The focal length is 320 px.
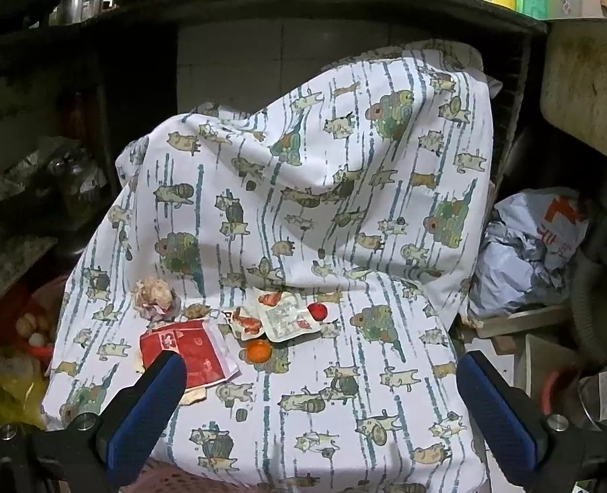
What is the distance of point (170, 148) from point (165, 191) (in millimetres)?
55

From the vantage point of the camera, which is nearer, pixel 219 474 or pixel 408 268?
pixel 219 474

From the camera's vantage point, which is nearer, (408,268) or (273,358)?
(273,358)

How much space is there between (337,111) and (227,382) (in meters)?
0.370

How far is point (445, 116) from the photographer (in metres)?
0.401

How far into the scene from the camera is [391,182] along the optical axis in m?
0.454

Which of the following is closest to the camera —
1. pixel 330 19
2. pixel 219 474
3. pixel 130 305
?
pixel 219 474

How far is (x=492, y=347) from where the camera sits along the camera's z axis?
603 millimetres

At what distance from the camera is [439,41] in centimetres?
42.3

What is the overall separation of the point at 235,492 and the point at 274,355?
0.820 feet

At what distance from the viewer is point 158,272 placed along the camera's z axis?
446mm

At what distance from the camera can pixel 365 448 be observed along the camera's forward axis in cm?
28.7

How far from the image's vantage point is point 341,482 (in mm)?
274

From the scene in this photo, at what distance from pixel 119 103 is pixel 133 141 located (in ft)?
0.309

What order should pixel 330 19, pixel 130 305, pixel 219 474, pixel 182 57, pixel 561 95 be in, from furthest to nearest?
pixel 182 57 → pixel 330 19 → pixel 130 305 → pixel 561 95 → pixel 219 474

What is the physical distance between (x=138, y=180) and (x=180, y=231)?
0.295 feet

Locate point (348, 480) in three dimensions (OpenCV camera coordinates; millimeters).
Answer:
(44, 246, 273)

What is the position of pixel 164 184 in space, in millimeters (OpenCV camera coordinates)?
(-172, -78, 371)

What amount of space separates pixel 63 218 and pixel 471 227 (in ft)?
2.584

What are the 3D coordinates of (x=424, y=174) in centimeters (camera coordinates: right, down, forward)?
(17.4, -10.5, 44.0)

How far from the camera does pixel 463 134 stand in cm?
40.8

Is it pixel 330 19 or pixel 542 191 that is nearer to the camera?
pixel 542 191

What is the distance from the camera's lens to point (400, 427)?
0.308 meters
